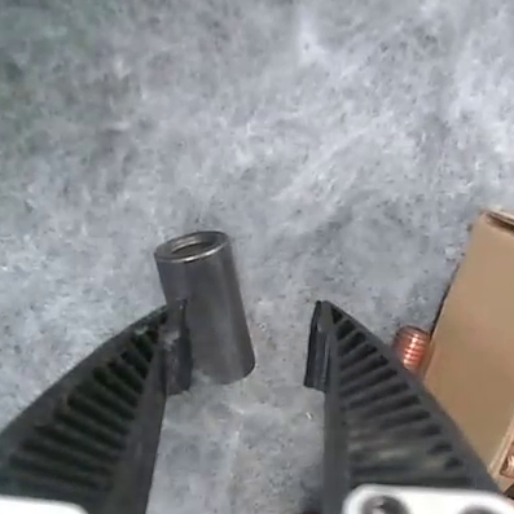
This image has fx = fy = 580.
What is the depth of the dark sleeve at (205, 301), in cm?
14.6
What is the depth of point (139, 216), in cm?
14.1
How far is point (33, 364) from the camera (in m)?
0.140
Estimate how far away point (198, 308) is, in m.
0.138
